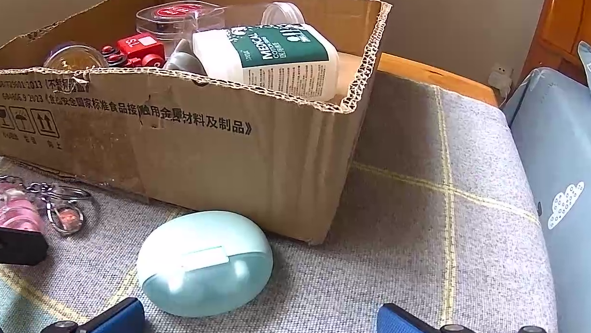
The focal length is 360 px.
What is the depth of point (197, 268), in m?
0.143
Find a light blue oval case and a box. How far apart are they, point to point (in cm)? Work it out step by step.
Light blue oval case: pixel (202, 263), depth ≈ 14.4 cm
Box: pixel (183, 138), depth ≈ 14.9 cm
Gap in the image plane ≈ 5.3 cm
Depth gap = 14.9 - 14.4 = 0.5 cm
Distance = √(gap in the image plane² + depth gap²) = √(5.3² + 0.5²) = 5.3 cm
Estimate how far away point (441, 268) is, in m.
0.170
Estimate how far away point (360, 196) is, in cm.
20.4
